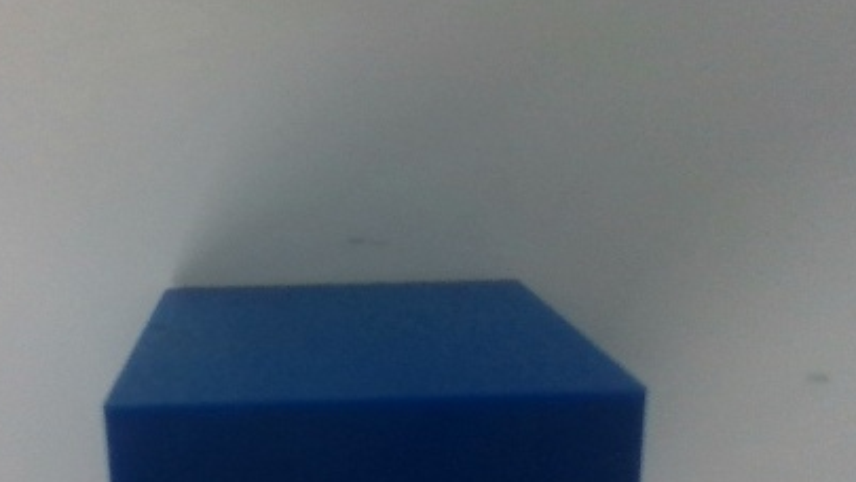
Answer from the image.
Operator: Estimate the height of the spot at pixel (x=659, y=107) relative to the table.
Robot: It's 0.0 centimeters up.
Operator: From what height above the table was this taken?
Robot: The camera is at 14.6 centimeters.
